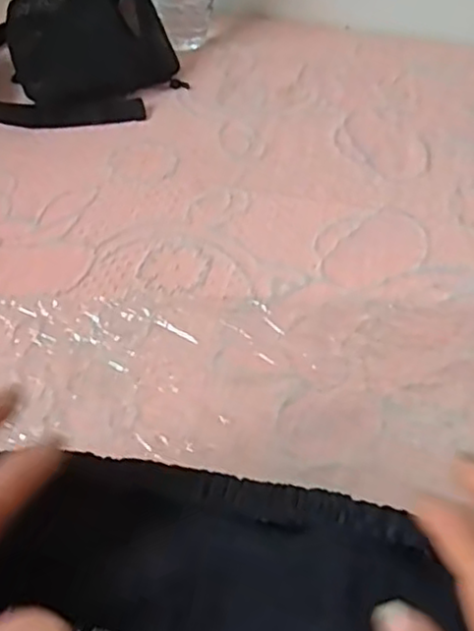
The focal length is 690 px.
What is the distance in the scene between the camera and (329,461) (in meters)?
0.448

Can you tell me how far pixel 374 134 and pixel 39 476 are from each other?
0.524m

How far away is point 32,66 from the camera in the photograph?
2.290 ft

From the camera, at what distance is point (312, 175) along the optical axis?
2.098 feet

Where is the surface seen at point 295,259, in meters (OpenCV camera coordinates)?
(0.047, -0.045, 0.567)

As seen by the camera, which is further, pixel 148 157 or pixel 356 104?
pixel 356 104

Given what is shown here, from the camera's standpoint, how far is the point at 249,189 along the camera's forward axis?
62.4 cm

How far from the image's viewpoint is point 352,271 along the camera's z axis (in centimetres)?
56.5

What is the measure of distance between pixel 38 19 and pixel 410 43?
0.426 metres

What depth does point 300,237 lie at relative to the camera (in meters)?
0.585

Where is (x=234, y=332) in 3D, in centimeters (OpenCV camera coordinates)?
(-0.2, 1.2, 51.2)

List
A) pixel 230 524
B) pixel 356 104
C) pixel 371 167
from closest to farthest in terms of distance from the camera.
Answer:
1. pixel 230 524
2. pixel 371 167
3. pixel 356 104

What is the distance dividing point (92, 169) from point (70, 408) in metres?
0.258

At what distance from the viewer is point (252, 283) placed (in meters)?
0.547

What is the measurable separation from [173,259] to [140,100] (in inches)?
8.84

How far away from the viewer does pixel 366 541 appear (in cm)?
30.8

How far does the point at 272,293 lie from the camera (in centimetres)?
54.1

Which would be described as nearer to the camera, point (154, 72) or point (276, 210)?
point (276, 210)

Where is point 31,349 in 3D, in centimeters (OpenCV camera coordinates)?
(-14.8, 2.4, 49.1)

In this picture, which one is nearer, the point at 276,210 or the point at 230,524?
the point at 230,524

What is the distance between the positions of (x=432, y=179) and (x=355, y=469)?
31.4 cm

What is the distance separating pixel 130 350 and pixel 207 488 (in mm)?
192

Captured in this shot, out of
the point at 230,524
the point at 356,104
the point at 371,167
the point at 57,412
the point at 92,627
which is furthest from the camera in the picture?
the point at 356,104
